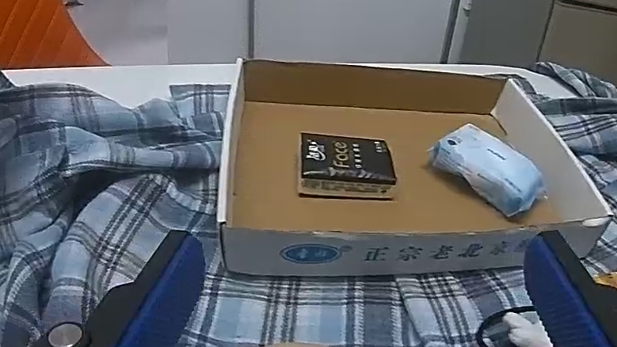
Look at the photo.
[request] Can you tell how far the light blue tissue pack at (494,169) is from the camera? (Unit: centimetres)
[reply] It's about 32.9 centimetres away.
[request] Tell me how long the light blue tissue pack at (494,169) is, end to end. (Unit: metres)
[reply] 0.082 metres or so.
